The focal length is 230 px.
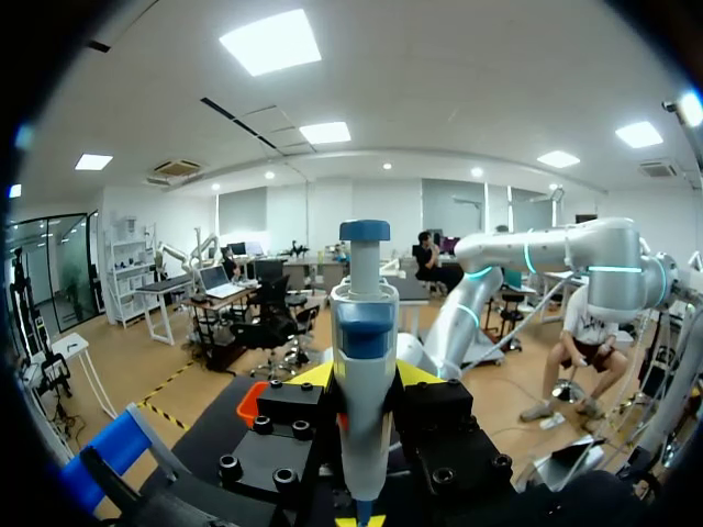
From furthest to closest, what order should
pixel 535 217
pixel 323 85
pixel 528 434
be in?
pixel 535 217, pixel 323 85, pixel 528 434

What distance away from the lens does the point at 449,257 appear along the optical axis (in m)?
4.857

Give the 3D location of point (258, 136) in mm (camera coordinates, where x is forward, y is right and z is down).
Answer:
(2492, -1388, -1837)

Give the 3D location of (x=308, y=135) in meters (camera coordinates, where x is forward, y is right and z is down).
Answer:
(2.633, -0.723, -1.835)

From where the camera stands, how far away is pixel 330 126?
2.434 m

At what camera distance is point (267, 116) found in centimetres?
200.8

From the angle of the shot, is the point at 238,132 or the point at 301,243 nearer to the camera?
the point at 238,132

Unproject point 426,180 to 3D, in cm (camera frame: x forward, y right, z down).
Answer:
(500.1, 148.8, -218.9)

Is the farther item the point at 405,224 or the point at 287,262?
the point at 405,224

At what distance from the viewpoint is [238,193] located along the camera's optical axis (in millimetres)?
5211

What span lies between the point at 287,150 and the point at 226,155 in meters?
1.011

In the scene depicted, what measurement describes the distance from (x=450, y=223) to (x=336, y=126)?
3.659 meters

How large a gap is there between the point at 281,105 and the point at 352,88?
0.752 metres

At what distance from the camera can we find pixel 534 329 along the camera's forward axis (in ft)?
8.461

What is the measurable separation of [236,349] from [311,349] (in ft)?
2.931

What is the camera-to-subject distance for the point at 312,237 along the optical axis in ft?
17.592

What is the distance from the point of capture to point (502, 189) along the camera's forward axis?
16.053 feet

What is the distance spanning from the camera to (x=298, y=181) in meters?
5.069

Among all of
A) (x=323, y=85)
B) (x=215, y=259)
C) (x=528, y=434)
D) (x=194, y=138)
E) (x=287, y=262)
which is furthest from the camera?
(x=287, y=262)

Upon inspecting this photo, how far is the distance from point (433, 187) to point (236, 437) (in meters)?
5.568

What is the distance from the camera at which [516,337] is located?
2.465m

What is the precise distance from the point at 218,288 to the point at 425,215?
450.6 centimetres

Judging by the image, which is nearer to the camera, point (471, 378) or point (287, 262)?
point (471, 378)
